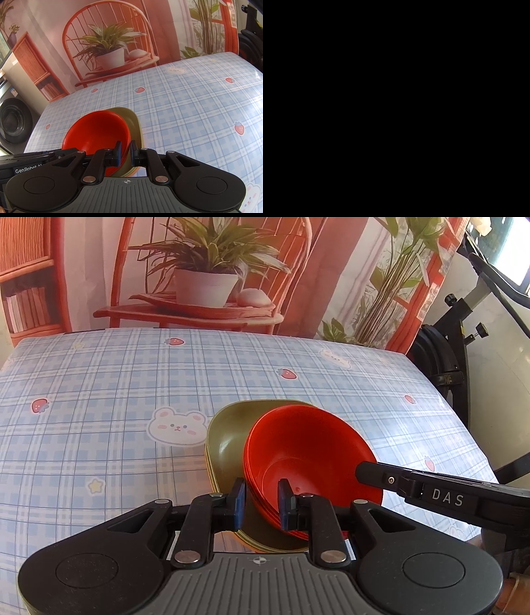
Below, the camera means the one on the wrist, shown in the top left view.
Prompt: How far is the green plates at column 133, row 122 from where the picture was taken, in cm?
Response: 22.7

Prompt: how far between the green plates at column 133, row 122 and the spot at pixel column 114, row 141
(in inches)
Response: 2.1

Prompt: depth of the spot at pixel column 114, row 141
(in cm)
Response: 19.2

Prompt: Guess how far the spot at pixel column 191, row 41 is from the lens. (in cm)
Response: 45.2

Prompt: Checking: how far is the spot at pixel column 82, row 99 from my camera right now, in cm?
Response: 42.5

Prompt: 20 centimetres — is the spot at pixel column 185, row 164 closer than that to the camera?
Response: yes

